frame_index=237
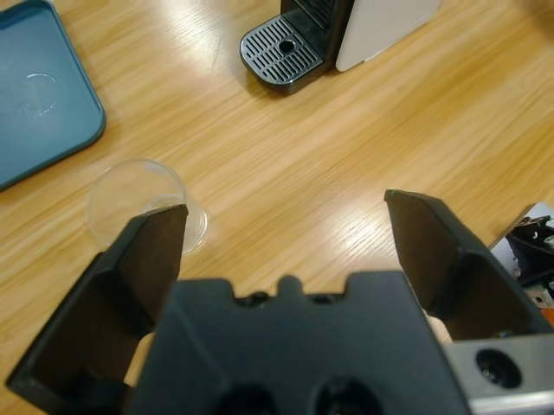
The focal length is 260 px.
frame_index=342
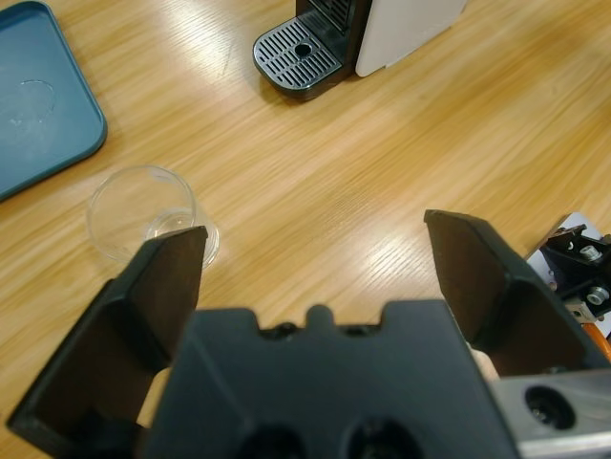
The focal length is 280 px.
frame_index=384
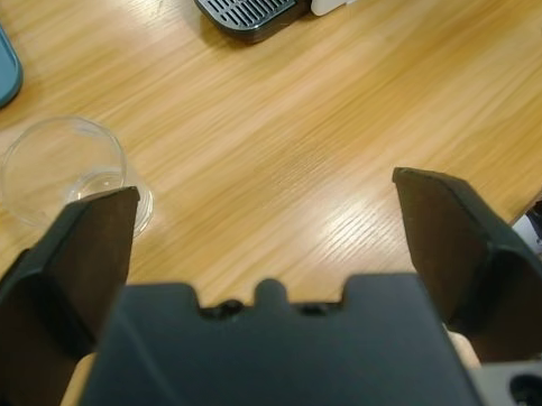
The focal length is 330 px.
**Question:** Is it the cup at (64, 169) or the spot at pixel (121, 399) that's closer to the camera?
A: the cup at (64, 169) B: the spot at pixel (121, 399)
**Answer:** B

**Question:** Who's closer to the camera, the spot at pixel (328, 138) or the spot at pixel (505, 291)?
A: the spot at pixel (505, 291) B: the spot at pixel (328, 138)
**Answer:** A

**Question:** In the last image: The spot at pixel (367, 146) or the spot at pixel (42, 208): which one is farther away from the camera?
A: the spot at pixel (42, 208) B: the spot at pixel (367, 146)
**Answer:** B

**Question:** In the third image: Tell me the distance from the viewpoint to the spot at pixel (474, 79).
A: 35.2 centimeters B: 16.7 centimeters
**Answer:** A

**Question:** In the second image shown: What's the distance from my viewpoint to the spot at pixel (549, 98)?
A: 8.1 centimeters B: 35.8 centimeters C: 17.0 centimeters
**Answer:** B

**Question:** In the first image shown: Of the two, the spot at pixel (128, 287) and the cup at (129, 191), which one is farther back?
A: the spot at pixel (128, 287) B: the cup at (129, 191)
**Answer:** B

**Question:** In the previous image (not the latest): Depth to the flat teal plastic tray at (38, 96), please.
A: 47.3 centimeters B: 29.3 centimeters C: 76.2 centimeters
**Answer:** B

